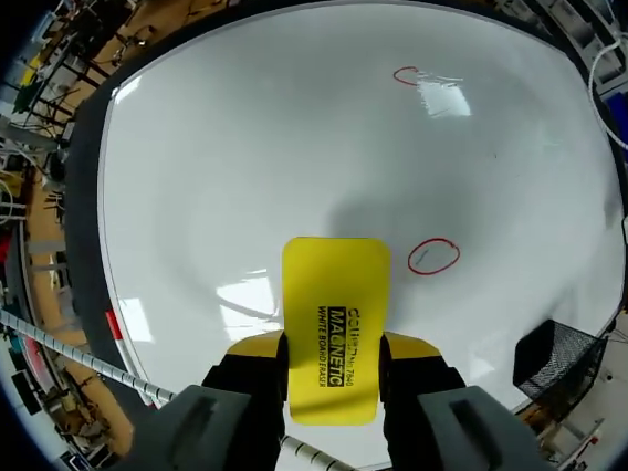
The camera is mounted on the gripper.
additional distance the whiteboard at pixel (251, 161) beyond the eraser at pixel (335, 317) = 9.0 cm
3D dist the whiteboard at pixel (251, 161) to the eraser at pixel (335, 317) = 14.5 cm
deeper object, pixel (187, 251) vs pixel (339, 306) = pixel (187, 251)
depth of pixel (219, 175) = 18.6 cm
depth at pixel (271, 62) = 18.3 cm
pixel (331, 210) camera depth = 17.8 cm
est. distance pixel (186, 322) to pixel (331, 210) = 17.1 cm
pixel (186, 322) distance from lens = 18.9 cm
